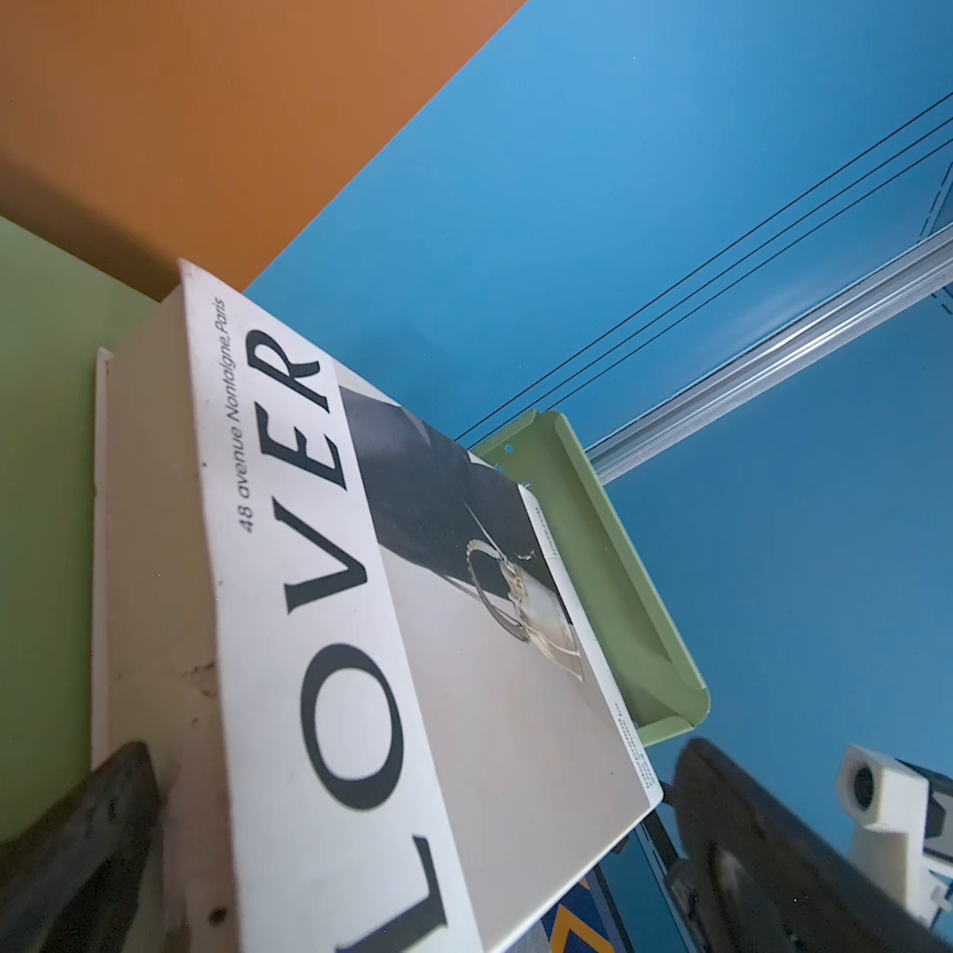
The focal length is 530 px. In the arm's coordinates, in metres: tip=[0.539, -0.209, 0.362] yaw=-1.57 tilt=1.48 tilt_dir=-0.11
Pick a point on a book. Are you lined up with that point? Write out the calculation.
Book: at (351, 666)
Going straight down, the gripper lands at: (310, 825)
Error right in the image ≈ 0.005 m
Error up in the image ≈ 0.036 m
Image right, in the arm's axes = (cos(yaw), sin(yaw)) = (cos(-1.57), sin(-1.57)) = (0.001, -1.000)
Image up, in the arm's axes = (-sin(yaw), cos(yaw)) = (1.000, 0.001)
Move = error right × image right + error up × image up = 0.005 × (0.001, -1.000) + 0.036 × (1.000, 0.001) = (0.036, -0.005) m
Target = tip + move = (0.539, -0.209) + (0.036, -0.005) = (0.575, -0.214) m
Length of the move = √(0.036² + (-0.005)²) = 0.036 m
Lined up (within 0.02 m)? 0.036 ≥ 0.02, so no
